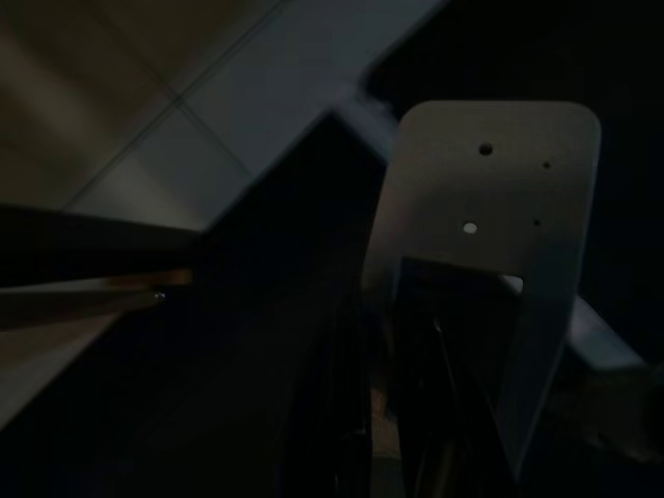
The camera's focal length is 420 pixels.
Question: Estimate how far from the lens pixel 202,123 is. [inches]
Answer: Pixel 202,123 sits about 26.6 in away.

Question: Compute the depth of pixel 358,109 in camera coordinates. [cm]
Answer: The camera is 67.8 cm from pixel 358,109.

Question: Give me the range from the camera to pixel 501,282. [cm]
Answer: 9.9 cm.

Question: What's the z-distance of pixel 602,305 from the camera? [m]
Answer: Pixel 602,305 sits about 0.683 m away.

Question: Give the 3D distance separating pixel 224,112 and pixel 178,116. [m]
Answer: approx 0.075 m

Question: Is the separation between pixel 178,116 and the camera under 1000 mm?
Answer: yes

